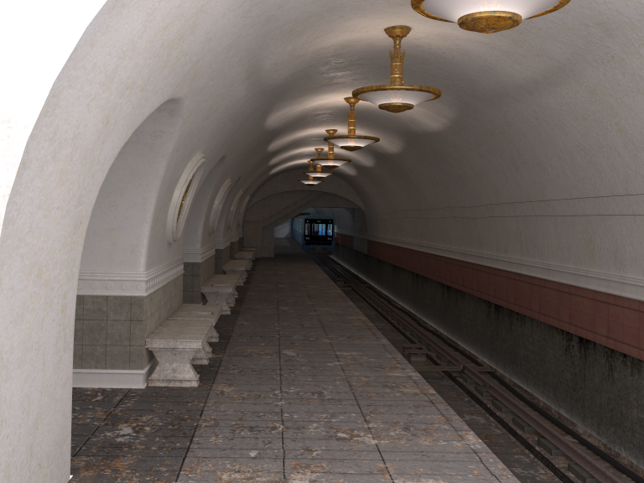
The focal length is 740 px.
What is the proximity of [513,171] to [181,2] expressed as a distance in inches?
336

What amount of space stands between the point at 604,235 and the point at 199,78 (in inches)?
226

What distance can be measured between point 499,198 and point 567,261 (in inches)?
109

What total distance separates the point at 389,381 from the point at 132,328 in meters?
2.93

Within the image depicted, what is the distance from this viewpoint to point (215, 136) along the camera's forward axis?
31.8ft

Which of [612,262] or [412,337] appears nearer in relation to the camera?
[612,262]

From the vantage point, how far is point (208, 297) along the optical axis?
13986 mm

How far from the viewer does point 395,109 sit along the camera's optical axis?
8337 millimetres

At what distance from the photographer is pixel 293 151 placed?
22.5 m

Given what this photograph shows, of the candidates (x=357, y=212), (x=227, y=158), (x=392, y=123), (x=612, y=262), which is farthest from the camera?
(x=357, y=212)

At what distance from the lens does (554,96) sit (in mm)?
8782

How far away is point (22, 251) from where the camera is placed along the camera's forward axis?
384 cm

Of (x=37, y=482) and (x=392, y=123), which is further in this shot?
(x=392, y=123)

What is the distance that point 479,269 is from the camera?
50.7 ft

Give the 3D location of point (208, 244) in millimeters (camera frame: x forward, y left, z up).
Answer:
(15467, 2376, -60)

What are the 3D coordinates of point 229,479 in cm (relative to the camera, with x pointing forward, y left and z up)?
(523, 65, -166)

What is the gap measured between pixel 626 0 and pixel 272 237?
96.1 ft

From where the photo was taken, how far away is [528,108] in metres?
9.70

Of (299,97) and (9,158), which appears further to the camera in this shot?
(299,97)

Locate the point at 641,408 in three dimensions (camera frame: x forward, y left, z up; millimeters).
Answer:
(8946, -3721, -1948)

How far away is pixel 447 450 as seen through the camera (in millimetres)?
6055

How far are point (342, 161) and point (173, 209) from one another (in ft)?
30.7

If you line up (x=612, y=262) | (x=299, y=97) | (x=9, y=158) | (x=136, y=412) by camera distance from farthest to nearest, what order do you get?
(x=299, y=97), (x=612, y=262), (x=136, y=412), (x=9, y=158)
